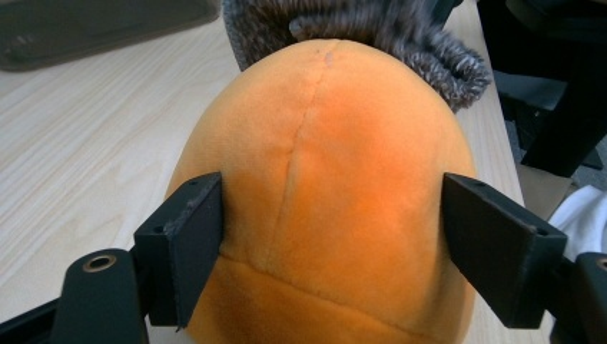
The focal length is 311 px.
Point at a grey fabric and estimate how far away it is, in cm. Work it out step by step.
Pixel: (400, 27)
Edges: (224, 13), (484, 64)
Size in pixels = sqrt((484 - 224)^2 + (64 - 13)^2) = 265 px
Actual size ≈ 11.5 cm
Depth = focal length * actual size / size in pixels = 311 * 11.5 / 265 = 13.5 cm
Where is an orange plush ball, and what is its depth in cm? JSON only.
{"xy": [329, 165], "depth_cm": 8.1}
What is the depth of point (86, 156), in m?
0.19
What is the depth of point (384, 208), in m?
0.08
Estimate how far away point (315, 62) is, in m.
0.10
